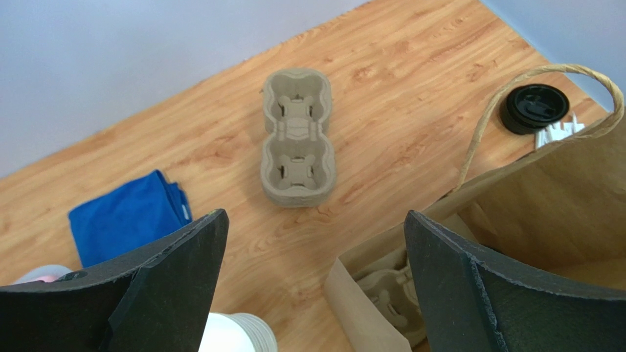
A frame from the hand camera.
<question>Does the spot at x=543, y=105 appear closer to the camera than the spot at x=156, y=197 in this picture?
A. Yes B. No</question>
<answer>B. No</answer>
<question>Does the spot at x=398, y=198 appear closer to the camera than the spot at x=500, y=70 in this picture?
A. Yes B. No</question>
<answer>A. Yes</answer>
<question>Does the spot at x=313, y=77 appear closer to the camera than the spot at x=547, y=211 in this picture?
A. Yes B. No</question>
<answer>B. No</answer>
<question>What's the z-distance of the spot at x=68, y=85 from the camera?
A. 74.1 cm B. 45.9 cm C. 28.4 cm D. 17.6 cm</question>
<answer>B. 45.9 cm</answer>
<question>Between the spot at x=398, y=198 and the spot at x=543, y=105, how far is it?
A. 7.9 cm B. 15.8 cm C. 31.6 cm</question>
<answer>C. 31.6 cm</answer>
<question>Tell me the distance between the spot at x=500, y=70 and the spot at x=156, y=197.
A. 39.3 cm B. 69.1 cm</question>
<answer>B. 69.1 cm</answer>
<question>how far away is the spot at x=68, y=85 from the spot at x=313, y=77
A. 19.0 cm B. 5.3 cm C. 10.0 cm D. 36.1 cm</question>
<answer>D. 36.1 cm</answer>
